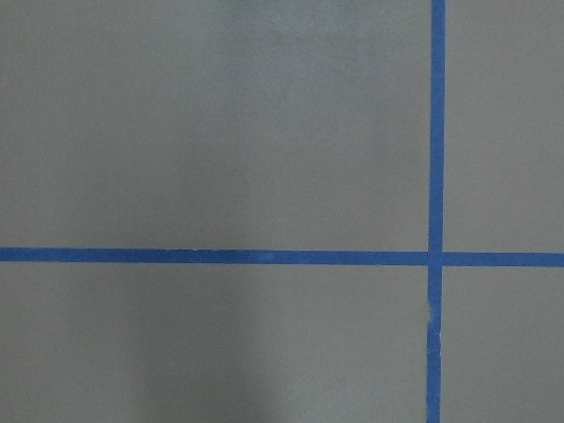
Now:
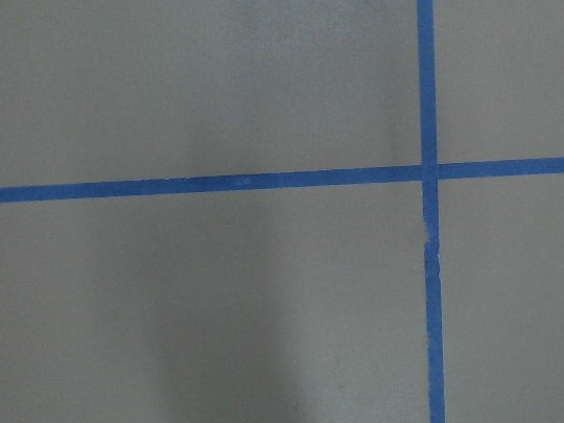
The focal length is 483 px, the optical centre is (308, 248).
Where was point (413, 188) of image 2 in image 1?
[418, 272]
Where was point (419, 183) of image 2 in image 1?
[425, 268]
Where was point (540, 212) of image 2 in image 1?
[531, 300]
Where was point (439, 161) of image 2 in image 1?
[445, 249]
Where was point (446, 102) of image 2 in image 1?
[452, 198]
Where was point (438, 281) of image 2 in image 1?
[438, 358]
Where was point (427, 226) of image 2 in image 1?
[431, 307]
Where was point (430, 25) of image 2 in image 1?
[441, 129]
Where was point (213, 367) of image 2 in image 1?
out of view
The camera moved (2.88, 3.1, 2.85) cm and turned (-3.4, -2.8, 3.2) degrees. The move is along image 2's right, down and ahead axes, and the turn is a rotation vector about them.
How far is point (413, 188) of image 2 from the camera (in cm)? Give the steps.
Same point in image 1: (418, 272)
Lens distortion: small
Corrected for the turn = (418, 272) rotated by (3.4, 2.8, -3.2) degrees = (443, 237)
Shift in y = 237 - 188 = 49 px
Pixels from centre = 237 - 248 = -11 px
Depth = (focal length * move down - pixels from centre * move ahead) / shift = (483 * 3.1 - (-11) * 2.85) / 49 = (1497.3 - (-31.35)) / 49 = 1528.65 / 49 = 31.2 cm
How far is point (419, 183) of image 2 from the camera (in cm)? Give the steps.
Same point in image 1: (425, 268)
Lens distortion: small
Corrected for the turn = (425, 268) rotated by (3.4, 2.8, -3.2) degrees = (450, 232)
Shift in y = 232 - 183 = 49 px
Pixels from centre = 232 - 248 = -16 px
Depth = (focal length * move down - pixels from centre * move ahead) / shift = (483 * 3.1 - (-16) * 2.85) / 49 = (1497.3 - (-45.6)) / 49 = 1542.9 / 49 = 31.5 cm
